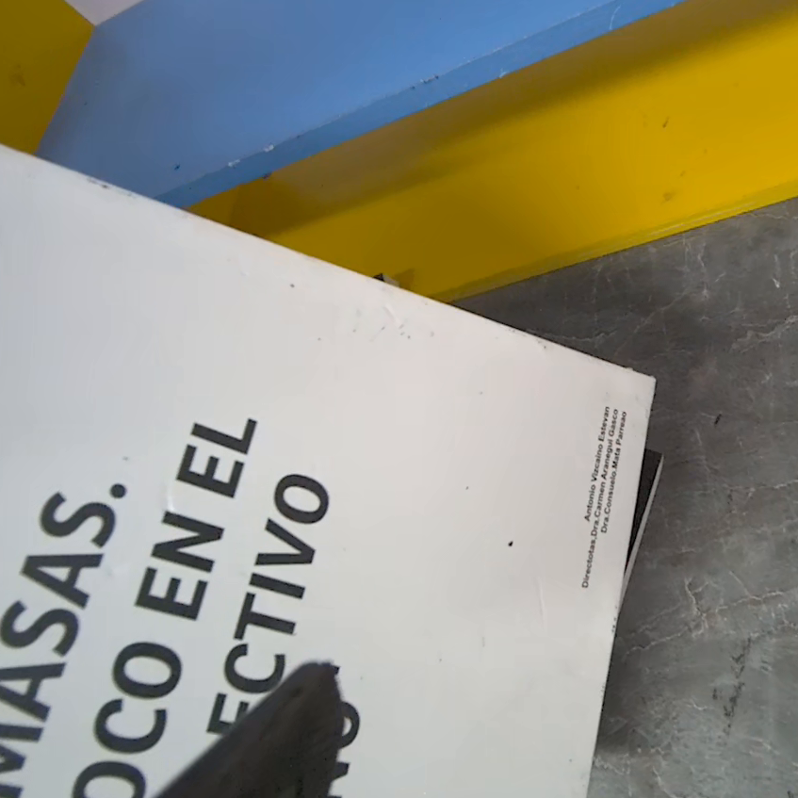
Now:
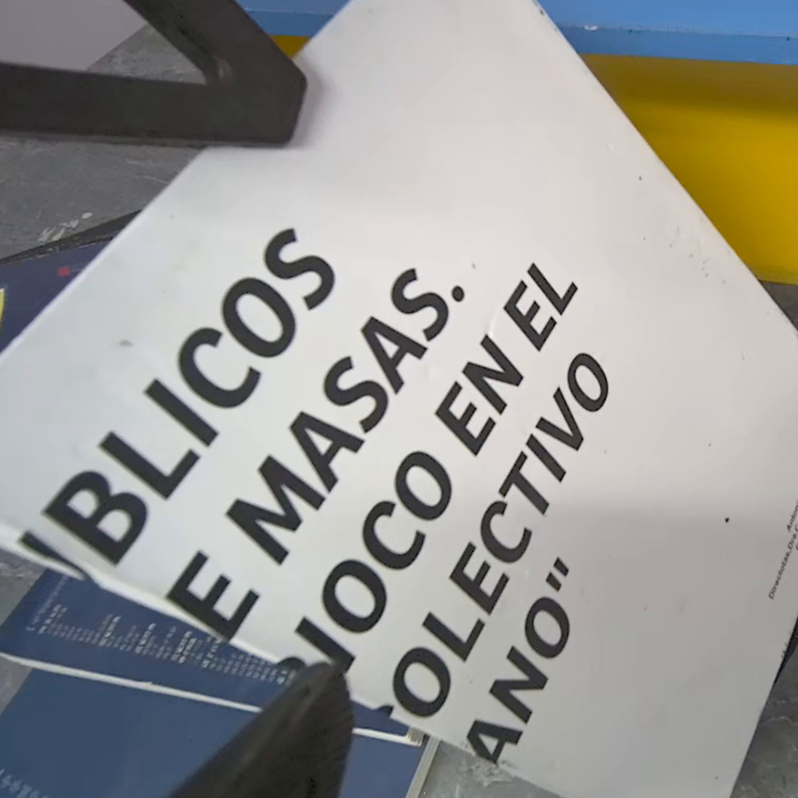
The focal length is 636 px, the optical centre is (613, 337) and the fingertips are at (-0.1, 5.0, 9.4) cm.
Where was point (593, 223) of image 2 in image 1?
[252, 353]
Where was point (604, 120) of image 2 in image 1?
[225, 252]
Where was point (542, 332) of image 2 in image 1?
[229, 479]
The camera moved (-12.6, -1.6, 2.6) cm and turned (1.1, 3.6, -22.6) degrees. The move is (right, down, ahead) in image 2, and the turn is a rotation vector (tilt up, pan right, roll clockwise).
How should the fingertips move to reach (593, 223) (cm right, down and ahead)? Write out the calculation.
Same point in image 1: (252, 353)
Lens distortion: small
Corrected for the turn = (252, 353) rotated by (-1.1, -3.6, 22.6) degrees = (219, 213)
Disparity in x = 219 - 593 = -374 px
Pixels from centre = 219 - 613 = -394 px
Depth = (focal length * move right - pixels from centre * move ahead) / disparity = (636 * (-12.6) - (-394) * 2.6) / (-374) = (-8013.6 - (-1024.4)) / (-374) = -6989.2 / (-374) = 18.7 cm
Right of the camera: about -0.6 cm
Down from the camera: about -3.1 cm
Offset = (right, down, depth) - fingertips = (-0.6, -3.1, 18.7) - (-0.1, 5.0, 9.4) = (-0.5, -8.1, 9.3) cm
Between the fingers? no
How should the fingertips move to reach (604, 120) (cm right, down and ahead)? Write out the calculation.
Same point in image 1: (225, 252)
Lens distortion: small
Corrected for the turn = (225, 252) rotated by (-1.1, -3.6, 22.6) degrees = (234, 106)
Disparity in x = 234 - 604 = -370 px
Pixels from centre = 234 - 613 = -379 px
Depth = (focal length * move right - pixels from centre * move ahead) / disparity = (636 * (-12.6) - (-379) * 2.6) / (-370) = (-8013.6 - (-985.4)) / (-370) = -7028.2 / (-370) = 19.0 cm
Right of the camera: about -0.3 cm
Down from the camera: about -6.1 cm
Offset = (right, down, depth) - fingertips = (-0.3, -6.1, 19.0) - (-0.1, 5.0, 9.4) = (-0.2, -11.1, 9.6) cm
Between the fingers? no
